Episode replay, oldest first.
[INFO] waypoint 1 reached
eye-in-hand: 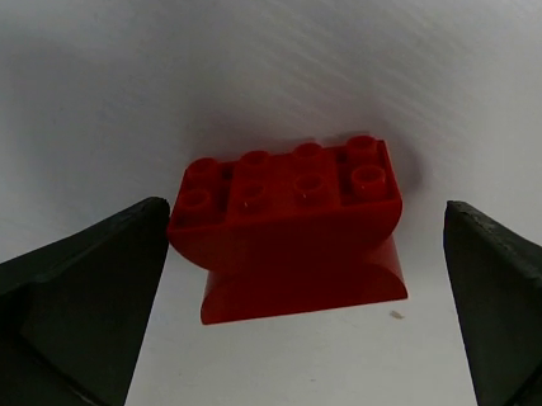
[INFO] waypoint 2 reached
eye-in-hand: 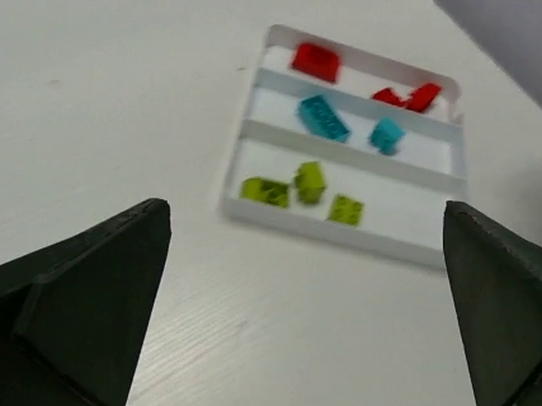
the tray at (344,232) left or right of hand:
Right.
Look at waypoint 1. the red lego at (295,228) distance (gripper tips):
1.7 cm.
